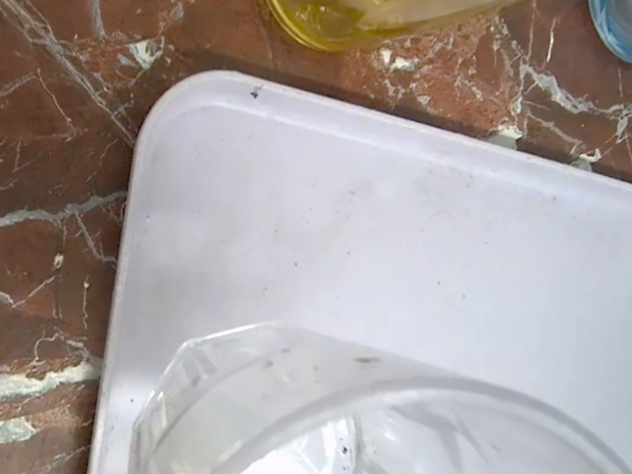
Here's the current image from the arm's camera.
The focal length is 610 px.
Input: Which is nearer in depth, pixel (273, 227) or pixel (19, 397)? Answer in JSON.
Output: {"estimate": "pixel (19, 397)"}
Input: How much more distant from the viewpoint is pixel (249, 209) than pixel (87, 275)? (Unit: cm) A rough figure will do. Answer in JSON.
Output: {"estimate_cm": 3}
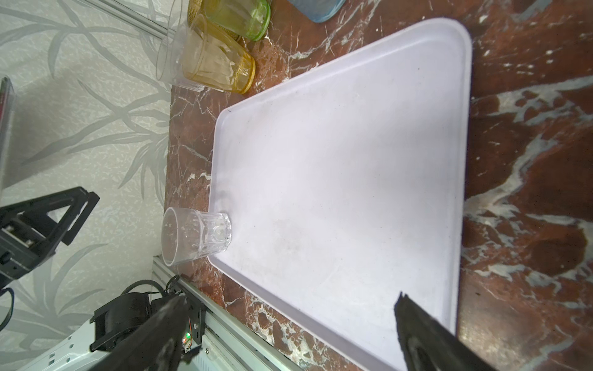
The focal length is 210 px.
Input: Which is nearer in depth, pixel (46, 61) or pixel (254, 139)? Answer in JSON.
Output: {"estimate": "pixel (254, 139)"}
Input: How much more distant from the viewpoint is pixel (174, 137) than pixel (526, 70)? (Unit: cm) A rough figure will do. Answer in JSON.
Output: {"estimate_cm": 51}
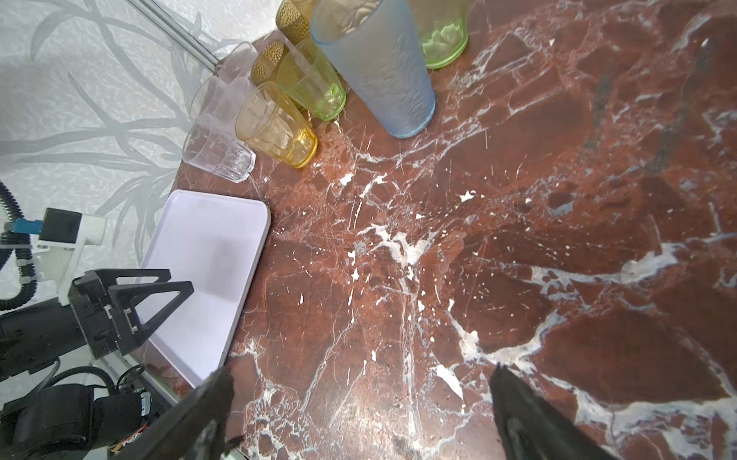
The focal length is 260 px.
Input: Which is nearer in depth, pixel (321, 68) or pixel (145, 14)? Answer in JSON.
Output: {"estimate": "pixel (321, 68)"}
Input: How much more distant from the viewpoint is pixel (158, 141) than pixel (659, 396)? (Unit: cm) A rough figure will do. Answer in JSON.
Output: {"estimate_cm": 53}
